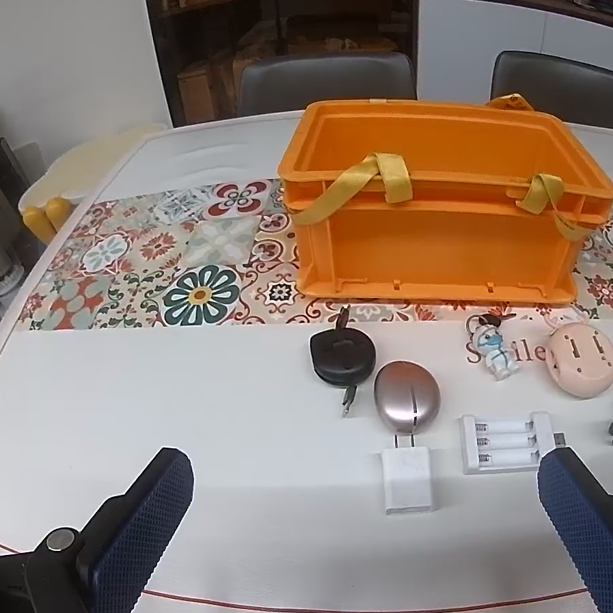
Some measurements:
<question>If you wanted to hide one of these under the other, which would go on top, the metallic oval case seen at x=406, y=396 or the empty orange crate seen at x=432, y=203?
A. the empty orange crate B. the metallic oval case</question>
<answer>A</answer>
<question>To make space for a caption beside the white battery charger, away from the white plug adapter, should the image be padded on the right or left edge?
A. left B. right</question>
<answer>B</answer>
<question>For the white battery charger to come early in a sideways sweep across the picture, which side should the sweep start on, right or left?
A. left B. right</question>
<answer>B</answer>
